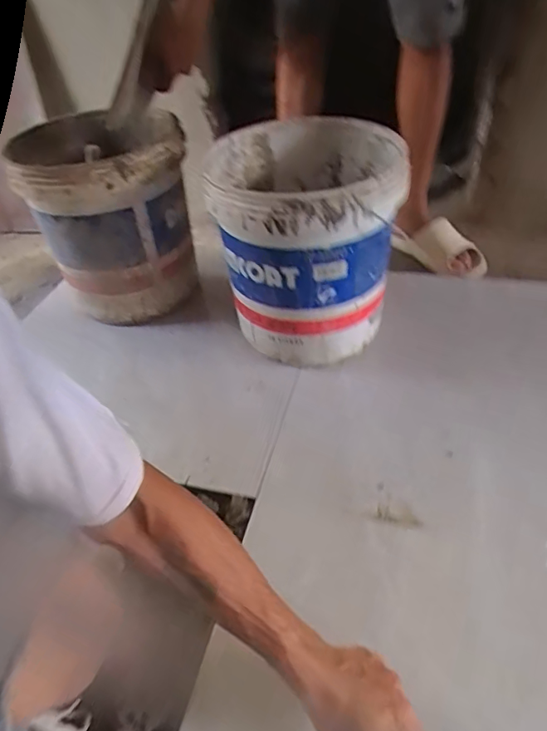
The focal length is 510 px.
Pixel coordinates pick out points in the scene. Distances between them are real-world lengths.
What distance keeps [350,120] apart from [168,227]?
0.367 m

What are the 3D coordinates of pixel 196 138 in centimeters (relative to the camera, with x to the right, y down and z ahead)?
(-18.8, -55.2, 126.2)

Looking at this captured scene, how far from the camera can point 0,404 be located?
0.275 m

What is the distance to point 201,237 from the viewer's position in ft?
4.572

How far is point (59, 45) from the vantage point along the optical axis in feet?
3.909

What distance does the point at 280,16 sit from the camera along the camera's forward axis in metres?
1.100

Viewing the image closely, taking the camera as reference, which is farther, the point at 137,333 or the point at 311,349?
the point at 137,333

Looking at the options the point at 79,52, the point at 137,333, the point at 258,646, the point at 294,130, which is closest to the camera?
the point at 258,646

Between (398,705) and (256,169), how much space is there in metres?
0.809

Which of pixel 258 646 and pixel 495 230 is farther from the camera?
pixel 495 230

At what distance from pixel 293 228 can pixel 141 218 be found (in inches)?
13.03

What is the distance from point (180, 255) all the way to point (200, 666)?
29.07 inches

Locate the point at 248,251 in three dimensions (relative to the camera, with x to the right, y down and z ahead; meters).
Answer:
(-0.037, -0.169, 0.765)

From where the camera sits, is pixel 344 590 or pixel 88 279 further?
pixel 88 279

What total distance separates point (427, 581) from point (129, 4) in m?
1.076

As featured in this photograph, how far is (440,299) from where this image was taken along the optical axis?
3.398 ft

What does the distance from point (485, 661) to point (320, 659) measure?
0.779ft

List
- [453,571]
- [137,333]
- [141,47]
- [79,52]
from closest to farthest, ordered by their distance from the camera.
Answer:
1. [453,571]
2. [141,47]
3. [137,333]
4. [79,52]

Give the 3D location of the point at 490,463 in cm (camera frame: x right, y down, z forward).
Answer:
(34.4, 15.6, 81.3)

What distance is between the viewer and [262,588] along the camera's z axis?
434 mm

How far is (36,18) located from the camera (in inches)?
46.99

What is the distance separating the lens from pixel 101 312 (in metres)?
1.036

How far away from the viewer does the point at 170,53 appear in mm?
798
